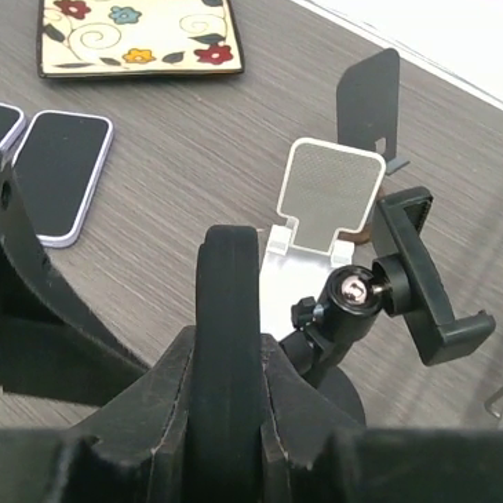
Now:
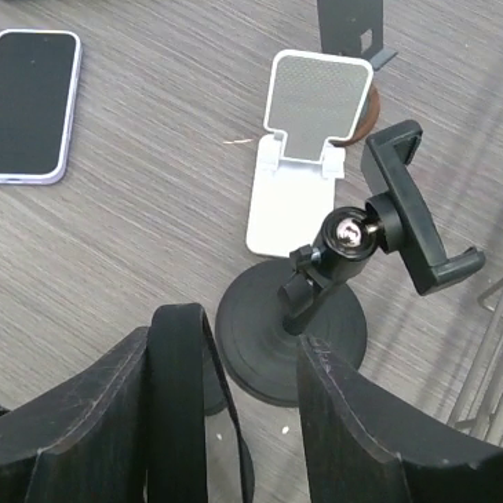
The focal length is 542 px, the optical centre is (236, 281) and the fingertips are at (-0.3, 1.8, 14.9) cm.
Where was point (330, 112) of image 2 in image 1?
[341, 202]
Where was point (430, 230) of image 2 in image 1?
[439, 291]
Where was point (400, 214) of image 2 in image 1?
[408, 274]
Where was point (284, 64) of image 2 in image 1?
[301, 150]
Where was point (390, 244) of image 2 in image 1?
[396, 305]
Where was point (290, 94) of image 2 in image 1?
[304, 181]
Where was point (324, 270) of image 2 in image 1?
[326, 332]
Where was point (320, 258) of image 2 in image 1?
[323, 315]
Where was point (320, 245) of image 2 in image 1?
[324, 302]
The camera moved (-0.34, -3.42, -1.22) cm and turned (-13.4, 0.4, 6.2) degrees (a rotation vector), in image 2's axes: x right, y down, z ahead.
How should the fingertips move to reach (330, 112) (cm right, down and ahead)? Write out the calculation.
Same point in image 1: (341, 202)
Lens distortion: small
With the camera's turn undone = (341, 202) rotated by (13.4, -0.4, -6.2) degrees = (327, 54)
Disparity in y = 54 - 112 = -58 px
Pixels from centre = 54 - 281 = -227 px
Depth = (focal length * move down - pixels from centre * move ahead) / disparity = (542 * (-3.42) - (-227) * (-1.22)) / (-58) = (-1853.64 - 276.94) / (-58) = -2130.58 / (-58) = 36.7 cm
Right of the camera ~ 6.4 cm
Down from the camera ~ -11.6 cm
From the fingertips = (right, down, depth) - fingertips = (6.4, -11.6, 36.7) - (-0.3, 1.8, 14.9) = (6.7, -13.4, 21.8) cm
If I closed now, would that point be between the fingertips? no
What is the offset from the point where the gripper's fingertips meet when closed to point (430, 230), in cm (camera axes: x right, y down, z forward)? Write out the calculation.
Same point in image 1: (439, 291)
Lens distortion: small
With the camera's turn undone = (439, 291) rotated by (13.4, -0.4, -6.2) degrees = (433, 140)
Disparity in y = 140 - 230 = -90 px
Pixels from centre = 140 - 281 = -141 px
Depth = (focal length * move down - pixels from centre * move ahead) / disparity = (542 * (-3.42) - (-141) * (-1.22)) / (-90) = (-1853.64 - 172.02) / (-90) = -2025.66 / (-90) = 22.5 cm
Right of the camera = (x - centre x) * depth / focal length = (430 - 236) * 22.5 / 542 = 8.1 cm
Down from the camera = (y - centre y) * depth / focal length = (230 - 281) * 22.5 / 542 = -2.1 cm
From the fingertips = (right, down, depth) - fingertips = (8.1, -2.1, 22.5) - (-0.3, 1.8, 14.9) = (8.4, -3.9, 7.6) cm
If I closed now, would that point be between the fingertips? no
